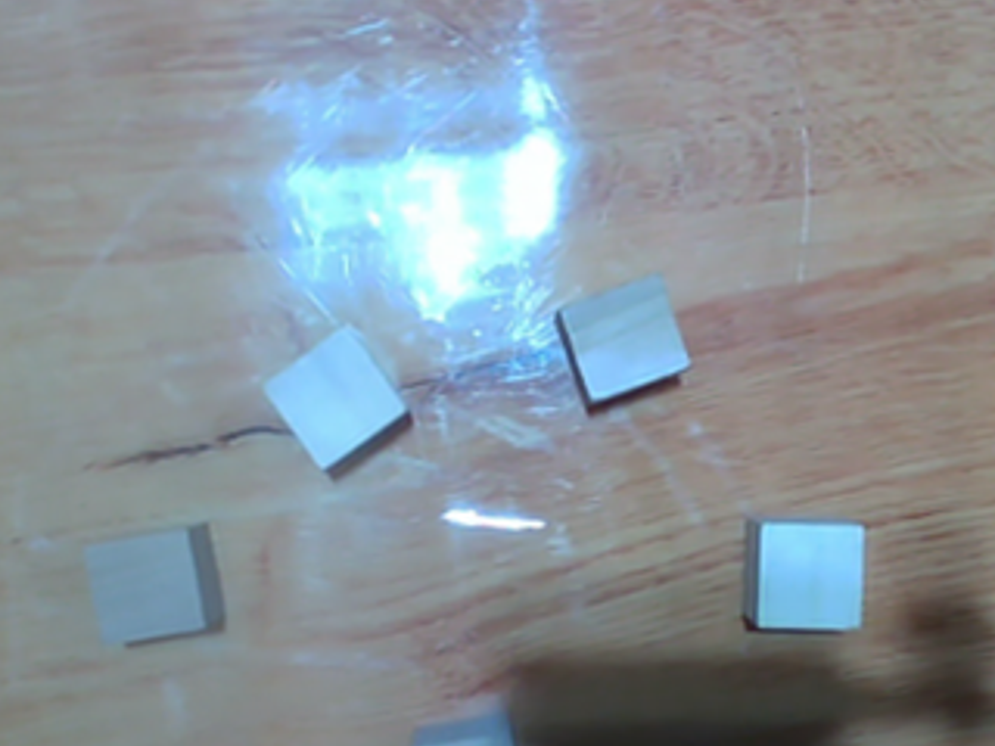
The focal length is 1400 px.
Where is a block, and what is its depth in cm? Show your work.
Pixel: (334, 396)
Opposite edges: (305, 354), (368, 443)
Size in pixels = sqrt((368 - 305)^2 + (443 - 354)^2) = 109 px
Real size: about 3.0 cm
Depth = focal length * real size / size in pixels = 1400 * 3.0 / 109 = 38.5 cm
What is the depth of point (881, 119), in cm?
41.7
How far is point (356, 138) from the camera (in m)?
0.41
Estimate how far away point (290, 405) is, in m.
0.39
